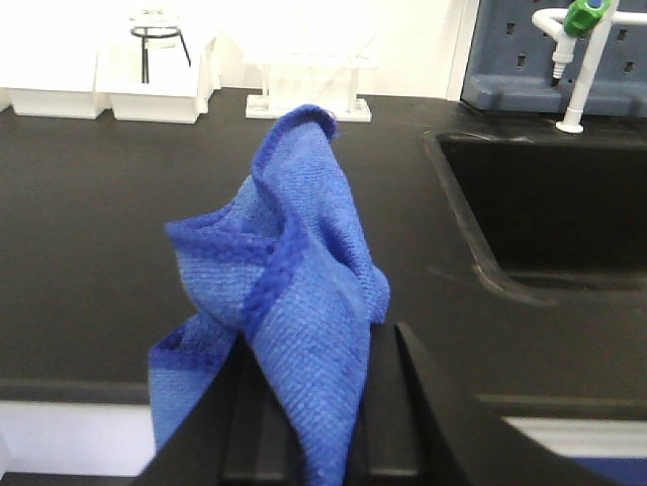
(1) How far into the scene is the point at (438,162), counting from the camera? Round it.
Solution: 0.76 m.
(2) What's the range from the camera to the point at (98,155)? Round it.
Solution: 0.72 m.
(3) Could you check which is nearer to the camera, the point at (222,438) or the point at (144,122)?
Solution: The point at (222,438).
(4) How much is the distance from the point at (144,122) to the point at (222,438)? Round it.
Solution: 0.83 m.
